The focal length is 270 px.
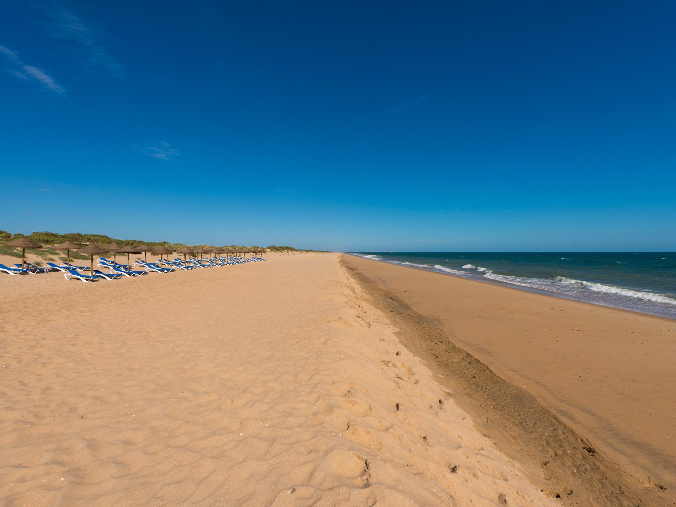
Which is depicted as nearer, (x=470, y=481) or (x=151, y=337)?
(x=470, y=481)

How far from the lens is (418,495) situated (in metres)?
2.36

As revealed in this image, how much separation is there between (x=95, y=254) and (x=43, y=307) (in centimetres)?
1061

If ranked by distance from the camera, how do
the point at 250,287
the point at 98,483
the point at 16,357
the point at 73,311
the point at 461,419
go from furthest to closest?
the point at 250,287, the point at 73,311, the point at 16,357, the point at 461,419, the point at 98,483

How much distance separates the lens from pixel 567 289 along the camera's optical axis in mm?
17997

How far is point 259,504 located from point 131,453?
1581 mm

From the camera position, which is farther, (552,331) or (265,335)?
(552,331)

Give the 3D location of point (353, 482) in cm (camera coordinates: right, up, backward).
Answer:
(13, -201, -241)

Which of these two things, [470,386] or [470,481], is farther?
[470,386]

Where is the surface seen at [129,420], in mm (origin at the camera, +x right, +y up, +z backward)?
(-2513, -2016, -3289)

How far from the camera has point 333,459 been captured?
2.64 m

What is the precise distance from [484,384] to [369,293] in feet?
31.5

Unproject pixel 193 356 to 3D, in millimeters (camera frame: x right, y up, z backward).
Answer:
(-2739, -1962, -5192)

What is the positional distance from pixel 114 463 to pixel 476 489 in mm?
3484

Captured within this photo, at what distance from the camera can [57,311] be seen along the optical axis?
816 centimetres

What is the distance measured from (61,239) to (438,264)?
2161 inches

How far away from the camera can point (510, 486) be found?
2.84m

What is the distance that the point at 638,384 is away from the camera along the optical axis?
5278 millimetres

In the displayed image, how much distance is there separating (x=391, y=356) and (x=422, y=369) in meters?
0.67

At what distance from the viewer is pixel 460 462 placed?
3.01 meters

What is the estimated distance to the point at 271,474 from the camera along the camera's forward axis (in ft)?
8.08

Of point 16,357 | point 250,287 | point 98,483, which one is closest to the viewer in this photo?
point 98,483

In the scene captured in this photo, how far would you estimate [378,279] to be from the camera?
22824 mm
